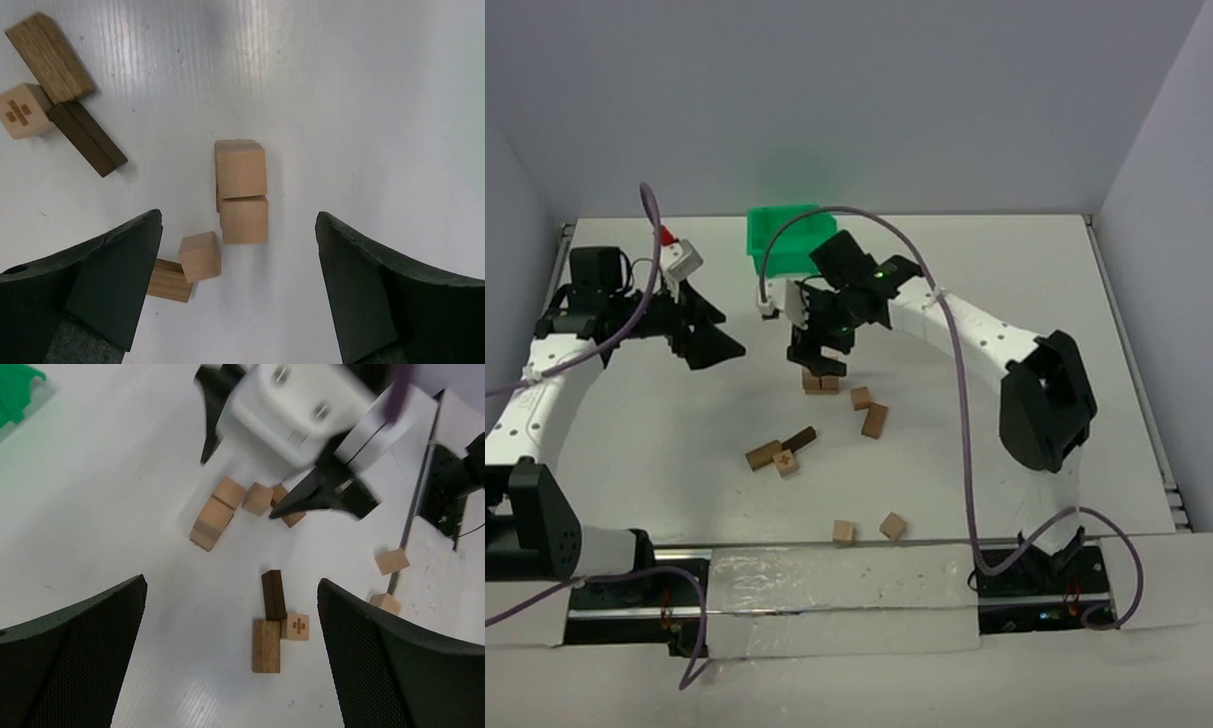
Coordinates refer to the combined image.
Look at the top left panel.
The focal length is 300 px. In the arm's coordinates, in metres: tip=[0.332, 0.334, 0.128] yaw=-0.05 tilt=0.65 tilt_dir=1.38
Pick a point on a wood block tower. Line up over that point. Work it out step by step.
Wood block tower: at (242, 174)
Where the gripper would land: (234, 195)
Error right in the picture ≈ 0.005 m
Error up in the picture ≈ 0.013 m
Picture right, in the arm's axes = (cos(yaw), sin(yaw)) = (cos(-0.05), sin(-0.05)) = (0.999, -0.050)
Picture up, in the arm's axes = (-sin(yaw), cos(yaw)) = (0.050, 0.999)
Move = error right × picture right + error up × picture up = 0.005 × (0.999, -0.050) + 0.013 × (0.050, 0.999) = (0.006, 0.013) m
New position = tip + move = (0.332, 0.334) + (0.006, 0.013) = (0.338, 0.347) m
Length of the move = √(0.006² + 0.013²) = 0.014 m
Already lined up (within 0.02 m)? 0.014 < 0.02, so yes
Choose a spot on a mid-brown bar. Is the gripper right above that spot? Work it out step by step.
Mid-brown bar: at (49, 47)
Where the gripper would land: (234, 195)
Error right in the picture ≈ -0.128 m
Error up in the picture ≈ 0.097 m
Picture right, in the arm's axes = (cos(yaw), sin(yaw)) = (cos(-0.05), sin(-0.05)) = (0.999, -0.050)
Picture up, in the arm's axes = (-sin(yaw), cos(yaw)) = (0.050, 0.999)
Move = error right × picture right + error up × picture up = -0.128 × (0.999, -0.050) + 0.097 × (0.050, 0.999) = (-0.123, 0.103) m
New position = tip + move = (0.332, 0.334) + (-0.123, 0.103) = (0.209, 0.437) m
Length of the move = √((-0.123)² + 0.103²) = 0.160 m
Lined up (within 0.02 m)? 0.160 ≥ 0.02, so no
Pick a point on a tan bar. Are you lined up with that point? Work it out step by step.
Tan bar: at (168, 281)
Where the gripper would land: (234, 195)
Error right in the picture ≈ -0.057 m
Error up in the picture ≈ -0.096 m
Picture right, in the arm's axes = (cos(yaw), sin(yaw)) = (cos(-0.05), sin(-0.05)) = (0.999, -0.050)
Picture up, in the arm's axes = (-sin(yaw), cos(yaw)) = (0.050, 0.999)
Move = error right × picture right + error up × picture up = -0.057 × (0.999, -0.050) + (-0.096) × (0.050, 0.999) = (-0.062, -0.093) m
New position = tip + move = (0.332, 0.334) + (-0.062, -0.093) = (0.270, 0.241) m
Length of the move = √((-0.062)² + (-0.093)²) = 0.112 m
Lined up (within 0.02 m)? 0.112 ≥ 0.02, so no
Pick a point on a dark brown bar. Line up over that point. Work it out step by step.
Dark brown bar: at (86, 138)
Where the gripper would land: (234, 195)
Error right in the picture ≈ -0.106 m
Error up in the picture ≈ 0.033 m
Picture right, in the arm's axes = (cos(yaw), sin(yaw)) = (cos(-0.05), sin(-0.05)) = (0.999, -0.050)
Picture up, in the arm's axes = (-sin(yaw), cos(yaw)) = (0.050, 0.999)
Move = error right × picture right + error up × picture up = -0.106 × (0.999, -0.050) + 0.033 × (0.050, 0.999) = (-0.104, 0.038) m
New position = tip + move = (0.332, 0.334) + (-0.104, 0.038) = (0.228, 0.372) m
Length of the move = √((-0.104)² + 0.038²) = 0.111 m
Already lined up (within 0.02 m)? 0.111 ≥ 0.02, so no
